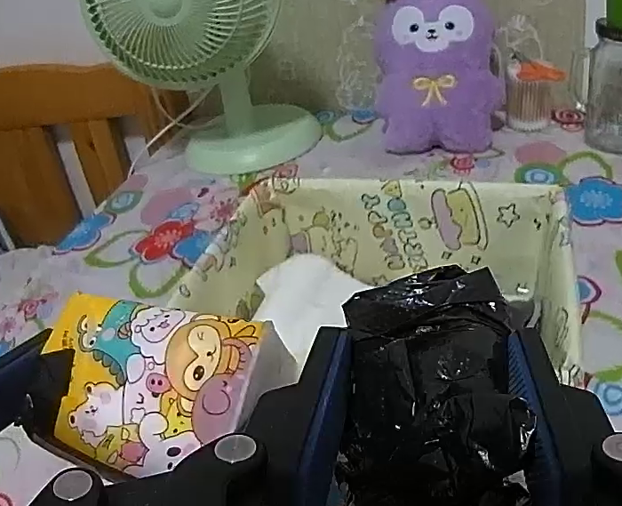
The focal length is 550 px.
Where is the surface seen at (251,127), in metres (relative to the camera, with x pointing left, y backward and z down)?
(0.074, -0.646, -0.148)

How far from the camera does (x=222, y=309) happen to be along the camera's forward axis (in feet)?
0.992

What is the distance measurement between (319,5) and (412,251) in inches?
17.40

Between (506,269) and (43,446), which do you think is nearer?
(43,446)

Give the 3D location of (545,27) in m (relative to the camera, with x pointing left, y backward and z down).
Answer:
(-0.277, -0.580, -0.275)

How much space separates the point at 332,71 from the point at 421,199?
1.398ft

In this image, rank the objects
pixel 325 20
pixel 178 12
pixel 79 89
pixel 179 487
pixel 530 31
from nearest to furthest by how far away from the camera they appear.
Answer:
pixel 179 487, pixel 178 12, pixel 530 31, pixel 325 20, pixel 79 89

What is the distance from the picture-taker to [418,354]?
0.112 metres

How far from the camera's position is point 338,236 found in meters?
0.358

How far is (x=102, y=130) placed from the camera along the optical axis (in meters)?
0.818

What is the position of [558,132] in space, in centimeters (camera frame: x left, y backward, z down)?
(-28.0, -56.8, -13.7)

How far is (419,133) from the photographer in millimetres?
559

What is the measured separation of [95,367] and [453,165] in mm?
467

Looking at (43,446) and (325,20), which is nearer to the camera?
(43,446)

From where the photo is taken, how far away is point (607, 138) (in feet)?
1.630

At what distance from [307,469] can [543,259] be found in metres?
0.267

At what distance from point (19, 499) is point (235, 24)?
431 mm

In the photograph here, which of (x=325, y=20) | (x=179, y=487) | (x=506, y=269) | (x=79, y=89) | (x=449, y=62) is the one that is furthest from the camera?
(x=79, y=89)

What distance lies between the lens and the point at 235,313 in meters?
0.316

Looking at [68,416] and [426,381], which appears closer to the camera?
[426,381]

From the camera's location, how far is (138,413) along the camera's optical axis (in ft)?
0.429

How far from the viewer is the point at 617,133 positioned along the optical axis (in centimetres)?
48.7

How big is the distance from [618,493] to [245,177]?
555 mm
